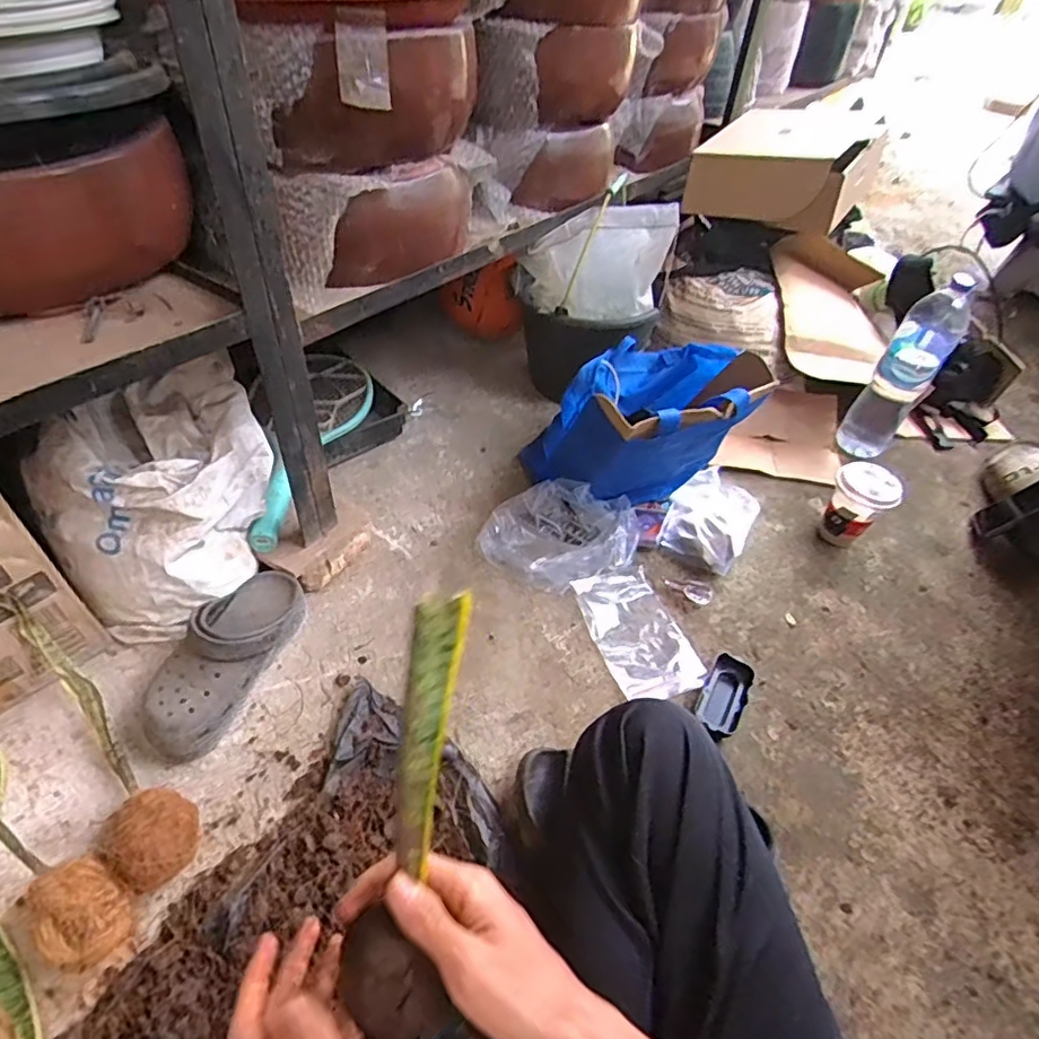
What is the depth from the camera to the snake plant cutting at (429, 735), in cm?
31.9
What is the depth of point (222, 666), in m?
0.699
